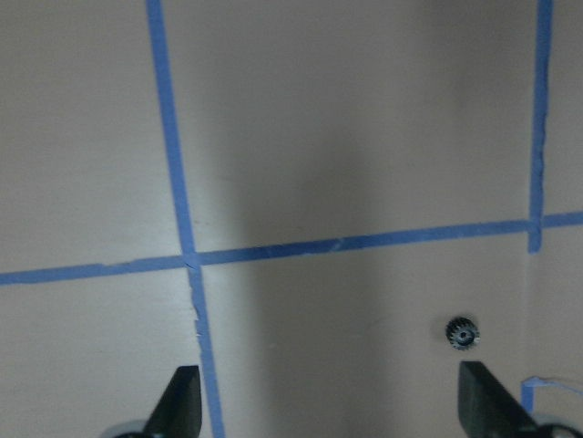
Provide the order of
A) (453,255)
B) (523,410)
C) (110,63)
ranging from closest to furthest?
(523,410)
(110,63)
(453,255)

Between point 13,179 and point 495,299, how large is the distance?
0.35 m

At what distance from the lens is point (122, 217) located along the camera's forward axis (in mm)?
295

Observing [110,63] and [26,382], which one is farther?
[26,382]

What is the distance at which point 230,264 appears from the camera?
0.992 feet

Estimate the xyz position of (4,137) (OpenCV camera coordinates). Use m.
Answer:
(-0.195, -0.056, 0.283)

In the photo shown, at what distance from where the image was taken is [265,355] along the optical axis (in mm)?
318

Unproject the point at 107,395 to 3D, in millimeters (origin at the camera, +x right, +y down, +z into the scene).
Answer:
(-145, 135, 326)

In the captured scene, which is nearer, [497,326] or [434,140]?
[434,140]

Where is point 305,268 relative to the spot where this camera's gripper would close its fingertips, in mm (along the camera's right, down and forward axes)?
(-4, -23, 142)

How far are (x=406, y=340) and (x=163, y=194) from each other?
206 millimetres

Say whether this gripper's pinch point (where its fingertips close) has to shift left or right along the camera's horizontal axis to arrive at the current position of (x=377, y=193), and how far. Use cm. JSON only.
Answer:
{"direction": "right", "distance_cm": 4.5}

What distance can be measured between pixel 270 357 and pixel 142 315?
3.92 inches

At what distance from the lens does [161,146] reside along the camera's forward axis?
28.4cm

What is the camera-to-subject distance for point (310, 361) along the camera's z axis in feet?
1.05

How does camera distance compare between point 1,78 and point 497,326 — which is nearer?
point 1,78

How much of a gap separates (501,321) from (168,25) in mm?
309

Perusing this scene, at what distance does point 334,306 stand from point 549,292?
0.16 metres

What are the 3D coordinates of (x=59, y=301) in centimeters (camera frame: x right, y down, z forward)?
(-17.1, 5.9, 30.9)

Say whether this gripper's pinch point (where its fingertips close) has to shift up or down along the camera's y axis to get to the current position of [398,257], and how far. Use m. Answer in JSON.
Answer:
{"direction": "up", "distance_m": 0.031}

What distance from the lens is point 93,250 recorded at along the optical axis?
0.30 m

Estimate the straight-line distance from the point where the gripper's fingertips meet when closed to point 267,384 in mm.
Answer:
180

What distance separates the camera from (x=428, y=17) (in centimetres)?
26.5

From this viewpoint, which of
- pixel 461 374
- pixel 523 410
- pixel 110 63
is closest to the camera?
pixel 523 410

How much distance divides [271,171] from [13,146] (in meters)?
0.17

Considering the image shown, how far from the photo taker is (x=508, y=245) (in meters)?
0.30

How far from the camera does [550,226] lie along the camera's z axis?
0.29m
